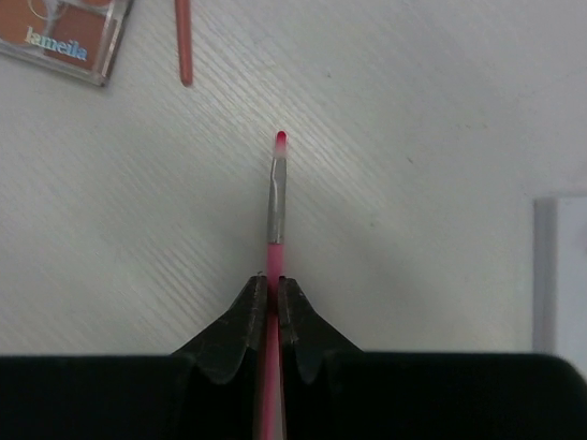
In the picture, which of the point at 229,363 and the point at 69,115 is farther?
the point at 69,115

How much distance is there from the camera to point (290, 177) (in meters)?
0.150

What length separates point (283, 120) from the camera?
14.8 centimetres

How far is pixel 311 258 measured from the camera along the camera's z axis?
15.2 cm

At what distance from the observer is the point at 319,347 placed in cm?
8.4

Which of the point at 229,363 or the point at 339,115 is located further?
the point at 339,115

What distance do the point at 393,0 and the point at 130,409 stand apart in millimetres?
154

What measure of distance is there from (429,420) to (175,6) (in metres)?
0.151

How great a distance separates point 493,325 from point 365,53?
10.9 cm

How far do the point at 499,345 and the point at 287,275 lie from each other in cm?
8.4

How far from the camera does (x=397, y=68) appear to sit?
15.0 cm

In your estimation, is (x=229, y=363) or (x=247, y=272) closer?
(x=229, y=363)

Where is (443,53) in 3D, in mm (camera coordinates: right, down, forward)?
(52, -58, 151)

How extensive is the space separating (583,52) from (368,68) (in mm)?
77

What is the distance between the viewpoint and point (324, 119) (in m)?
0.149

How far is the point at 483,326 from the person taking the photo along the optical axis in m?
0.158

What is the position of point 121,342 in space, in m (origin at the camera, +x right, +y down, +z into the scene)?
(-0.062, 0.045, 0.149)

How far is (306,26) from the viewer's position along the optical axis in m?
0.147

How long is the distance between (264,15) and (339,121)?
4.5 centimetres

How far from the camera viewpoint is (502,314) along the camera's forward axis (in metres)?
0.158

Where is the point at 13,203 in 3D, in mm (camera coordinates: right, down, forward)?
(-99, -6, 143)
